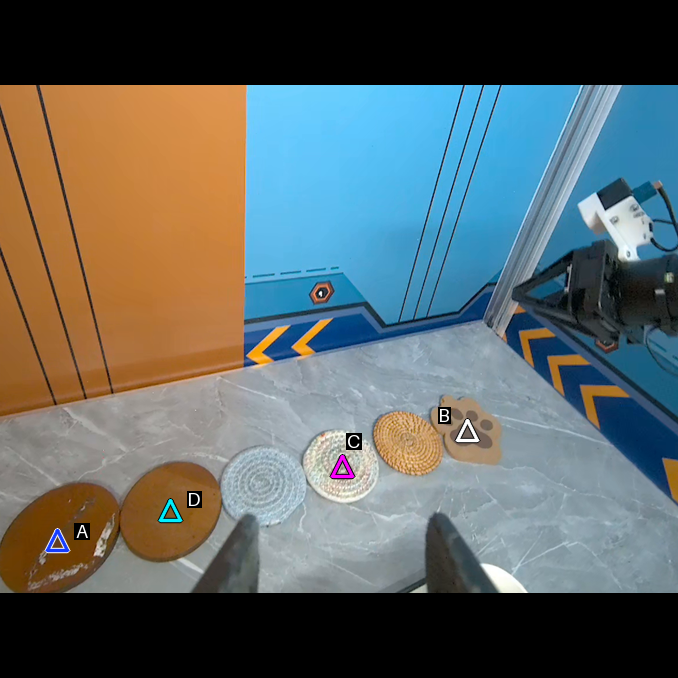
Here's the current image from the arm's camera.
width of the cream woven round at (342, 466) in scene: 10 centimeters
